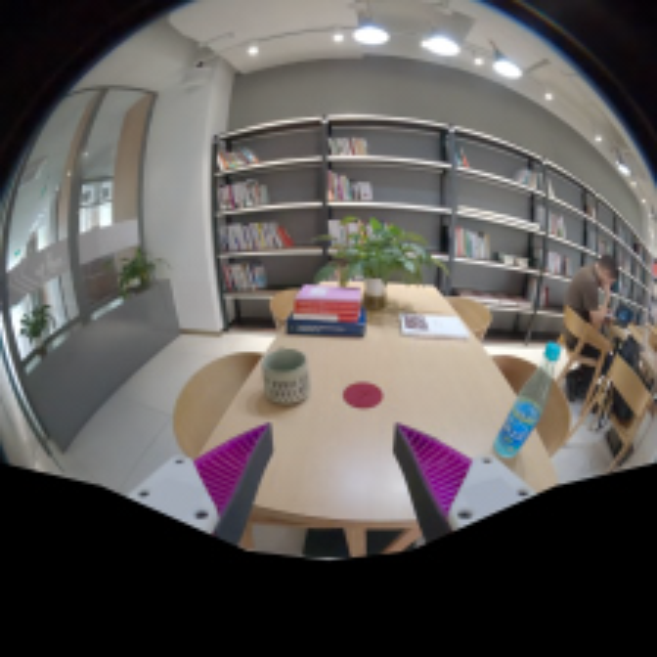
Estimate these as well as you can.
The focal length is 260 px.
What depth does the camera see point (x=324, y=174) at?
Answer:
~1837 mm
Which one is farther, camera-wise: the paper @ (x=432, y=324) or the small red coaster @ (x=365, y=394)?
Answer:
the paper
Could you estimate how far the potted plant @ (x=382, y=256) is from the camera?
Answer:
~843 mm
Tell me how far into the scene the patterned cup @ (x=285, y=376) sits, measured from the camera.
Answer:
~489 mm
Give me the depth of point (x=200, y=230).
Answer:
~2076 mm
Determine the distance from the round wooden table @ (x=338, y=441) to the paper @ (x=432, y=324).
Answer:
~591 mm
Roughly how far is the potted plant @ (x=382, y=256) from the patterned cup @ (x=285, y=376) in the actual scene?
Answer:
~557 mm
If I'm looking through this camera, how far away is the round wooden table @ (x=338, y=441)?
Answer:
~435 mm
